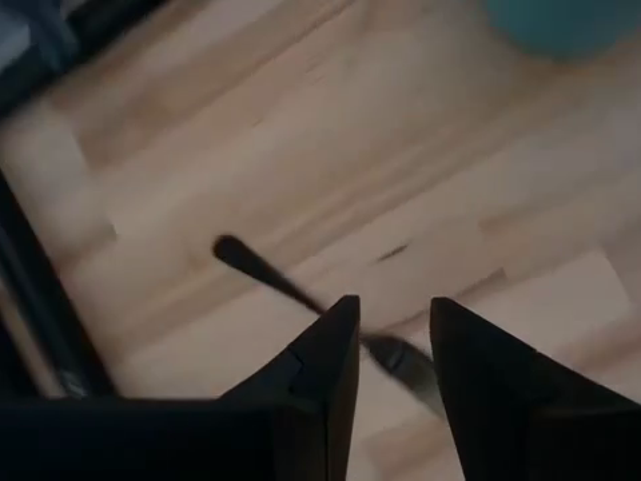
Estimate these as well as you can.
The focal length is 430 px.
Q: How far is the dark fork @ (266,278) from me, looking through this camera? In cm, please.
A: 27.1 cm
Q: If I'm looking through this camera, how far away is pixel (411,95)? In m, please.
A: 0.242 m
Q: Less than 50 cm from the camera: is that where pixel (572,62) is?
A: yes
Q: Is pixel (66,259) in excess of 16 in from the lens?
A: no
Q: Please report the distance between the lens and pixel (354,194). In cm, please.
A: 25.3 cm
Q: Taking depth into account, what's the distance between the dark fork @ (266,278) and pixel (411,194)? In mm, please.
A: 102 mm
